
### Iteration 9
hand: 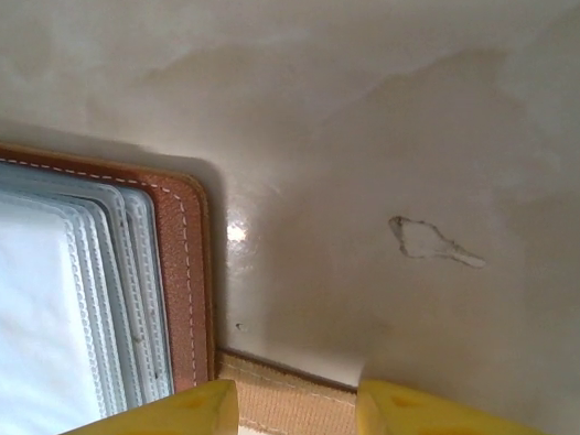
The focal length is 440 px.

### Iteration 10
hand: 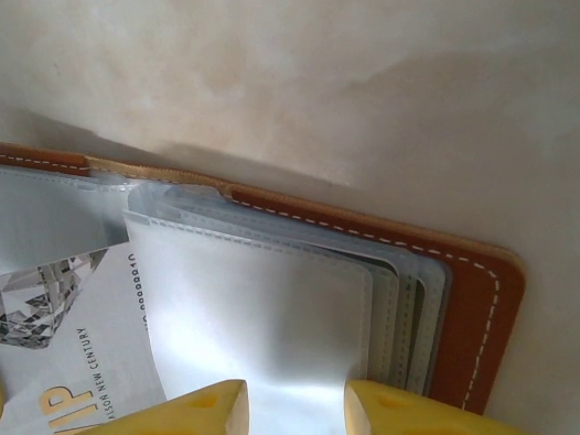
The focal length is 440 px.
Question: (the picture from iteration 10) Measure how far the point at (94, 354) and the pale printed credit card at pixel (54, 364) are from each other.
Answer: ~0.9cm

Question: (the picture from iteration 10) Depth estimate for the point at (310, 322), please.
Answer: ~8.5cm

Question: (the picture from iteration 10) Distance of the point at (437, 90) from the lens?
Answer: ~6.6cm

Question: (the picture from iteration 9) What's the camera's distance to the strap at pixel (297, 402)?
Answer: ~9.7cm

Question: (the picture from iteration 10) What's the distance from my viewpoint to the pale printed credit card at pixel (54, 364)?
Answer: ~10.6cm

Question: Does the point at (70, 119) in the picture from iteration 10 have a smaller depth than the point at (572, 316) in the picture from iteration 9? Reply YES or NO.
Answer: NO

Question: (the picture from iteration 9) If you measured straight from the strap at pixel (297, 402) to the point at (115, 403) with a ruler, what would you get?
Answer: ~4.2cm

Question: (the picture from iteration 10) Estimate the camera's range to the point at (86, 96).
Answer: ~10.8cm

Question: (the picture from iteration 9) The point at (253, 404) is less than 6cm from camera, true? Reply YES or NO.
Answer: NO

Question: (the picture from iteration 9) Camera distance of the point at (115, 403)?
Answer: ~9.7cm

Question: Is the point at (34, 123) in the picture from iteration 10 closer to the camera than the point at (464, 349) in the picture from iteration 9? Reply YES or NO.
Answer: NO

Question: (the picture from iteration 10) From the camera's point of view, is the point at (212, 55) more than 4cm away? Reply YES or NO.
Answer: YES

